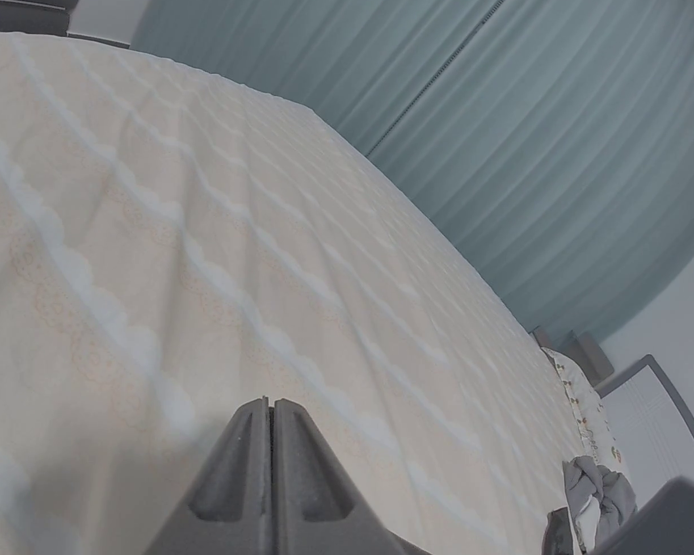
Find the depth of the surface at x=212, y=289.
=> 165 mm
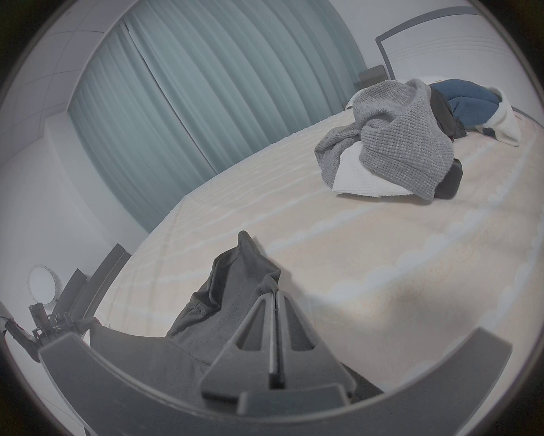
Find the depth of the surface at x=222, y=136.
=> 1166 mm
